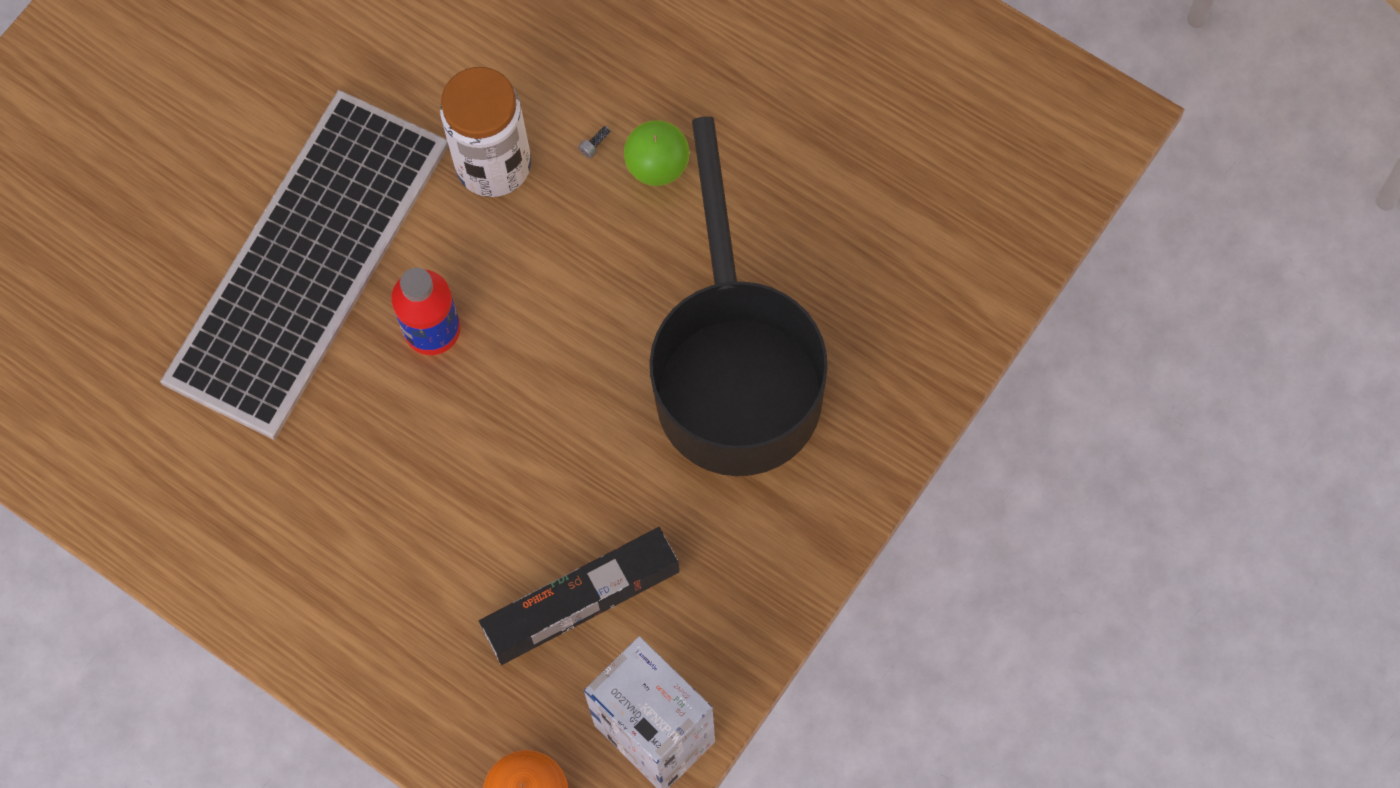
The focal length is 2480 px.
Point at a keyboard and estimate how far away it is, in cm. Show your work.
Location: (305, 264)
Endpoints: (217, 411), (392, 114)
Size in pixels = sqrt((392 - 217)**2 + (411 - 114)**2) = 345 px
Actual size ~ 35.8 cm
Depth = focal length * actual size / size in pixels = 2480 * 35.8 / 345 = 257.3 cm
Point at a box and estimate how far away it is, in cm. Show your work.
Location: (580, 595)
Endpoints: (489, 643), (671, 548)
Size in pixels = sqrt((671 - 489)**2 + (643 - 548)**2) = 205 px
Actual size ~ 19.3 cm
Depth = focal length * actual size / size in pixels = 2480 * 19.3 / 205 = 233.5 cm
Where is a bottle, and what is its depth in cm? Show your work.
Location: (426, 311)
Endpoints: (398, 320), (453, 301)
Size in pixels = sqrt((453 - 398)**2 + (320 - 301)**2) = 58 px
Actual size ~ 5.6 cm
Depth = focal length * actual size / size in pixels = 2480 * 5.6 / 58 = 239.4 cm
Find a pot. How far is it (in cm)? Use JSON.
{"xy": [735, 356], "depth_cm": 245.9}
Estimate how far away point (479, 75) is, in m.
2.405
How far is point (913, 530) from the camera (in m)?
3.344
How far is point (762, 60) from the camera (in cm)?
257.1
